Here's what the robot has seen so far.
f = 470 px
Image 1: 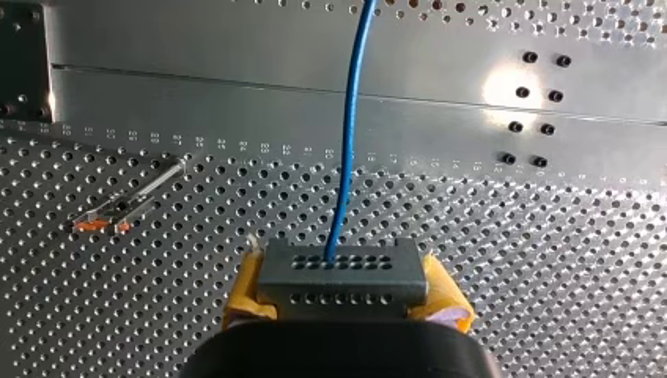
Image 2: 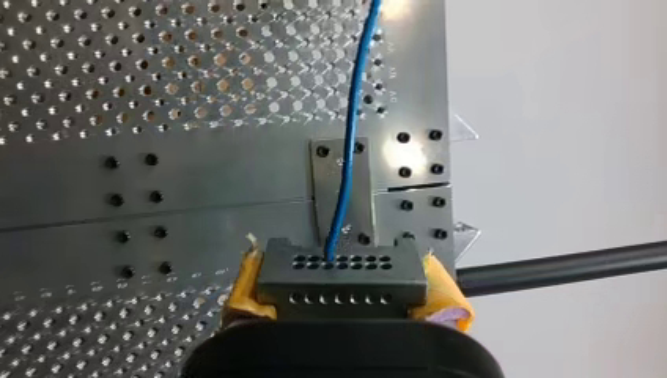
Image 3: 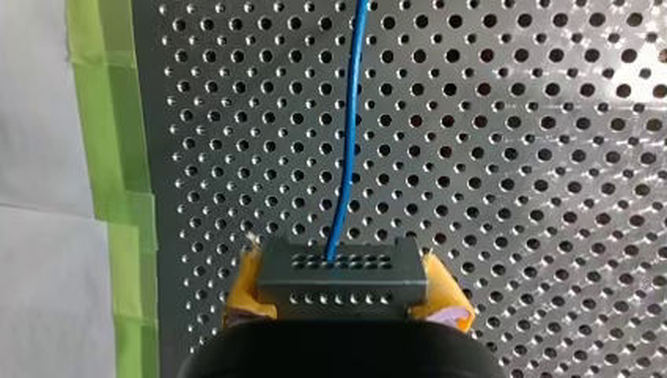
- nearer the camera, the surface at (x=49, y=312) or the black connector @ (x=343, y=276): the black connector @ (x=343, y=276)
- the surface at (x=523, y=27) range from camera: 283 mm
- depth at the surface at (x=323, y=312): 117 mm
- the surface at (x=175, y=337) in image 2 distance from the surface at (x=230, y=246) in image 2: 92 mm
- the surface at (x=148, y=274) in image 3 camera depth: 377 mm
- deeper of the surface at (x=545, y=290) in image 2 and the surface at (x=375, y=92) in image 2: the surface at (x=545, y=290) in image 2
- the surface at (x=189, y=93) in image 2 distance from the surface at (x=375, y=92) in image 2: 154 mm
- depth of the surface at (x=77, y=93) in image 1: 422 mm
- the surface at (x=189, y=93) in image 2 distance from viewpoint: 384 mm
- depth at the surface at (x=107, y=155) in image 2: 381 mm
